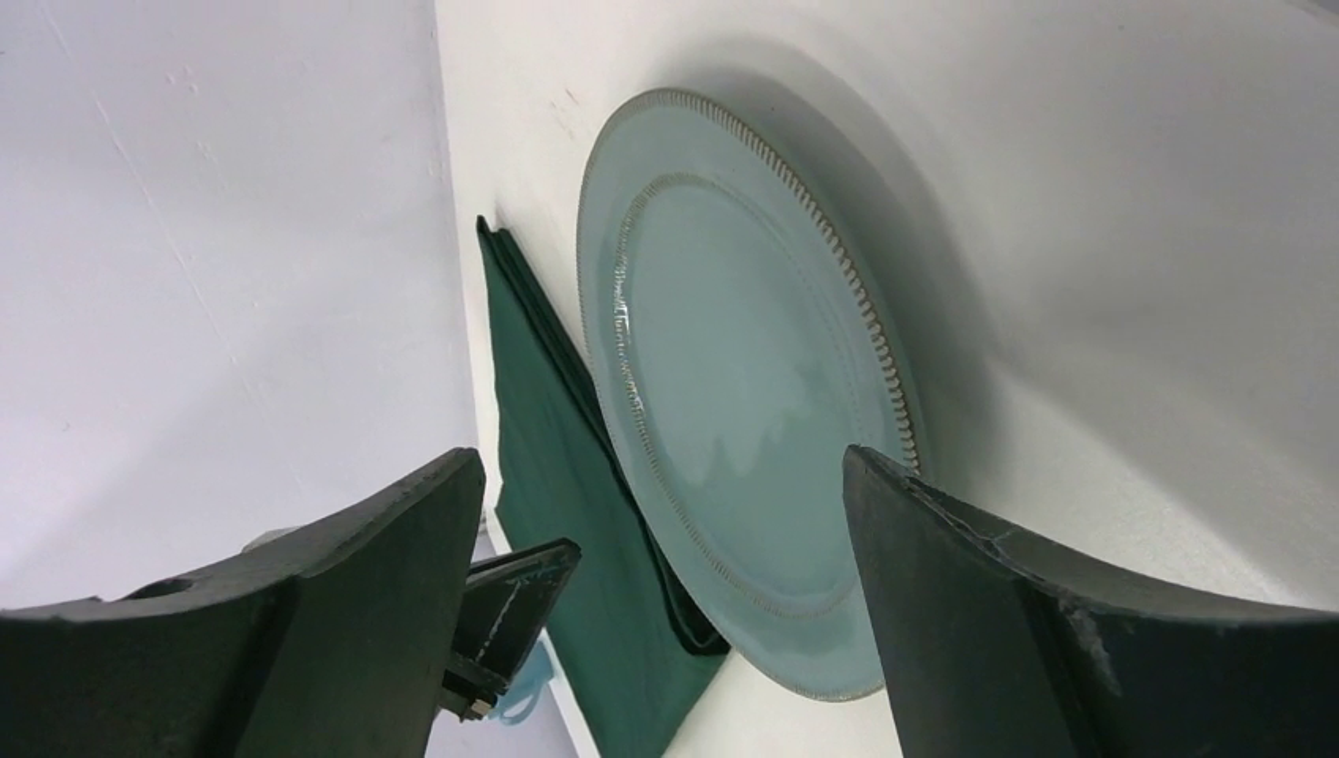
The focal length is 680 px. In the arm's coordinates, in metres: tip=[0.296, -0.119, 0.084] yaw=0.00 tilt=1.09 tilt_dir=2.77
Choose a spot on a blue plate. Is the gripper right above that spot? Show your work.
Blue plate: pixel (750, 370)
Going straight down, the gripper lands at: (860, 388)
Offset right in the picture ~ -0.063 m
Offset up in the picture ~ -0.031 m (as if seen from straight overhead; perspective puts the point's pixel above the landing spot)
Picture right, in the arm's axes = (cos(yaw), sin(yaw)) = (cos(0.00), sin(0.00)) = (1.000, 0.000)
Picture up, in the arm's axes = (-sin(yaw), cos(yaw)) = (0.000, 1.000)
Move = offset right * picture right + offset up * picture up = -0.063 * (1.000, 0.000) + (-0.031) * (0.000, 1.000) = (-0.063, -0.031) m
Goal = tip + move = (0.296, -0.119) + (-0.063, -0.031) = (0.233, -0.150) m
Distance to move = sqrt((-0.063)**2 + (-0.031)**2) = 0.070 m
Lined up (within 0.02 m)? 0.070 >= 0.02, so no
